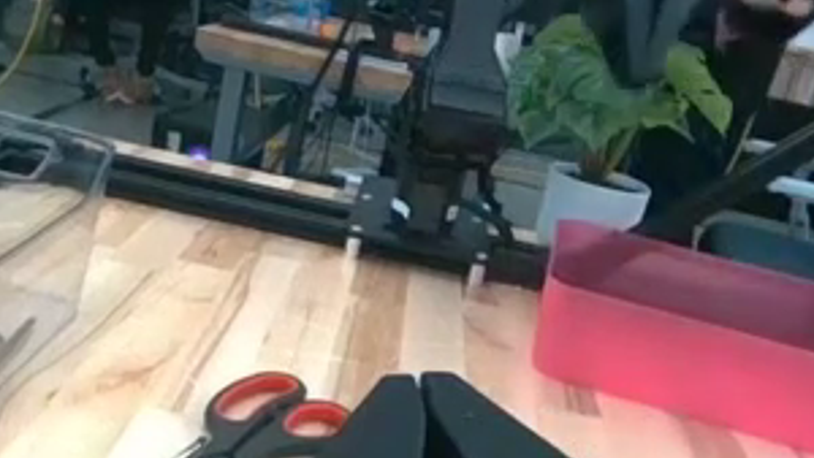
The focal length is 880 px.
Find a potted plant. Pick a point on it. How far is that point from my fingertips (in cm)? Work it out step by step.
Where the fingertips would meet: pixel (429, 415), depth ≈ 11.0 cm
Potted plant: pixel (573, 107), depth ≈ 77.9 cm
Forward = object depth - fingertip depth = 77.9 - 11.0 = 66.9 cm
Right of the fingertips ≈ 19.0 cm
Down from the fingertips ≈ -15.7 cm
Total distance = √(forward² + right² + down²) = √(66.9² + 19.0² + (-15.7)²) = 71.3 cm
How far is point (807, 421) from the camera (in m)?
0.567
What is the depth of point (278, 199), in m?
0.836
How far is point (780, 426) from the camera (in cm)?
57.5
